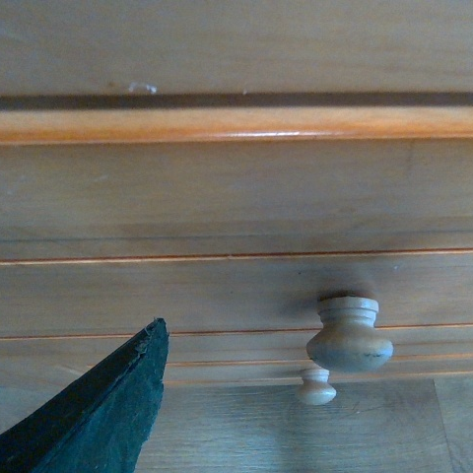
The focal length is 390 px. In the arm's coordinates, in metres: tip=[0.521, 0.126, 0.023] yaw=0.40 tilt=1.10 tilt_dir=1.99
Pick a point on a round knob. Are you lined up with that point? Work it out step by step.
Round knob: at (349, 345)
Spot straight below the gripper: (318, 344)
Error right in the image: about 0.008 m
Error up in the image: about -0.001 m
Image right, in the arm's axes = (cos(yaw), sin(yaw)) = (cos(0.40), sin(0.40)) = (0.921, 0.389)
Image up, in the arm's axes = (-sin(yaw), cos(yaw)) = (-0.389, 0.921)
Move = error right * image right + error up * image up = 0.008 * (0.921, 0.389) + (-0.001) * (-0.389, 0.921) = (0.008, 0.002) m
Goal = tip + move = (0.521, 0.126) + (0.008, 0.002) = (0.529, 0.128) m
Distance to move = sqrt(0.008^2 + 0.002^2) = 0.008 m
Lined up (within 0.02 m)? 0.008 < 0.02, so yes
